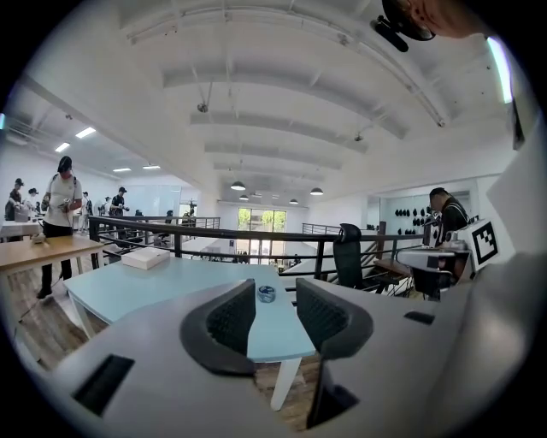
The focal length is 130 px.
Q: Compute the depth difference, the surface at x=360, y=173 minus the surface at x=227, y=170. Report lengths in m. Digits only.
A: -1.57
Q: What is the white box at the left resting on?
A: The white box is resting on a light blue table.
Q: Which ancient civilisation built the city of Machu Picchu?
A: Machu Picchu was built by the Inca.
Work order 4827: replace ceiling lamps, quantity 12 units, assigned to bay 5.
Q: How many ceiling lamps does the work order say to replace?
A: The work order says to replace 12 units.
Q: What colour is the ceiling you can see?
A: White.
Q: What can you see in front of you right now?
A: I see a bright, white-walled room with tables, dark railings and several people, viewed past the dark jaws of my gripper.
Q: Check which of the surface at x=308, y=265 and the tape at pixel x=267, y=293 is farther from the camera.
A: surface at x=308, y=265
